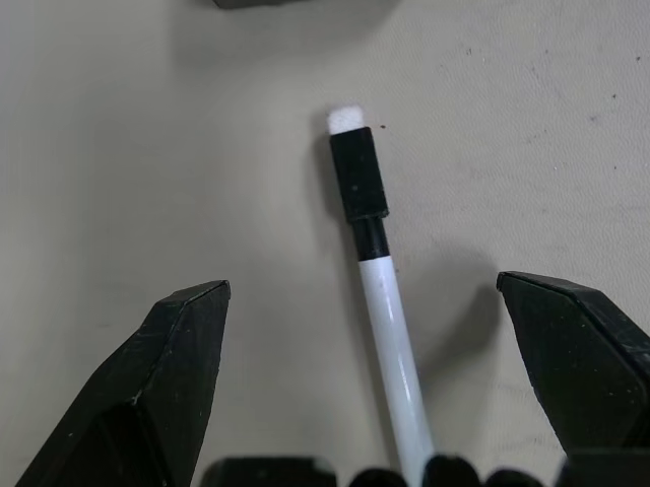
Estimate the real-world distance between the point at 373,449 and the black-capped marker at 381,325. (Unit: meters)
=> 0.036m
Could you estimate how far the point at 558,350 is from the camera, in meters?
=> 0.078m
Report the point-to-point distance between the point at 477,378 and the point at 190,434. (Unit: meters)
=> 0.074m
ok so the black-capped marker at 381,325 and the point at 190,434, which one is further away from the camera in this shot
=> the black-capped marker at 381,325
